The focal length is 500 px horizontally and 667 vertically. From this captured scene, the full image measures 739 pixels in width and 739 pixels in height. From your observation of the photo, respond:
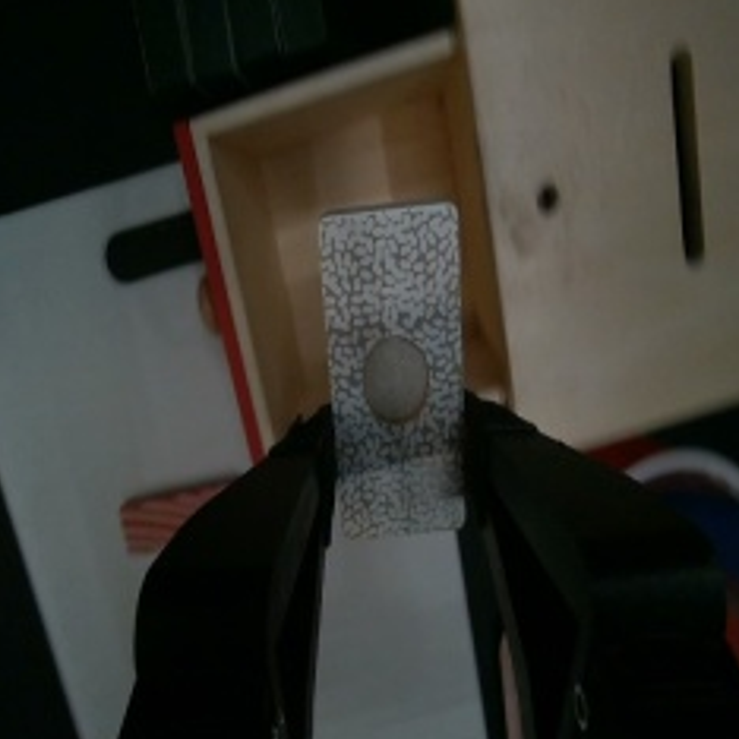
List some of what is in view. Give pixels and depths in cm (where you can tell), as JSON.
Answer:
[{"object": "open light-tan wooden drawer", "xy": [317, 203]}, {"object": "small speckled white rice packet", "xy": [390, 374], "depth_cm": 13.2}]

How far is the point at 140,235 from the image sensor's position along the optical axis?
0.29 metres

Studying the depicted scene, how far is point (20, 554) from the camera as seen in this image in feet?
1.02

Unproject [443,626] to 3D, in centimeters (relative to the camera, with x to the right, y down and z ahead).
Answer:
(4.9, 12.8, 32.9)

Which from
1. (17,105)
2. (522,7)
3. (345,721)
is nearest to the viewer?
(522,7)

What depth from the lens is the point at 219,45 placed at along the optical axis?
241 mm

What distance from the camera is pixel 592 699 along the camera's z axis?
74 millimetres

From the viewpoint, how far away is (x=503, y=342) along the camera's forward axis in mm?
199

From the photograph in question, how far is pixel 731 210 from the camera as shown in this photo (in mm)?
188

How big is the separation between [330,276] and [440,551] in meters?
0.23

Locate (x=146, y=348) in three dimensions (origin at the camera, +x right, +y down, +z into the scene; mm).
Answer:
(-132, -9, 296)

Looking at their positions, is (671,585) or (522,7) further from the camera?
(522,7)

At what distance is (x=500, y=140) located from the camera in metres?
0.18

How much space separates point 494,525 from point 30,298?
0.954 ft

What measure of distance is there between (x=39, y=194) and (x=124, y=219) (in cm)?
4.8

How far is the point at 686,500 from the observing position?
22.6 centimetres

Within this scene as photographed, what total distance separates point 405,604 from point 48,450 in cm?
23.4

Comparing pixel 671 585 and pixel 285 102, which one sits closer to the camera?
pixel 671 585
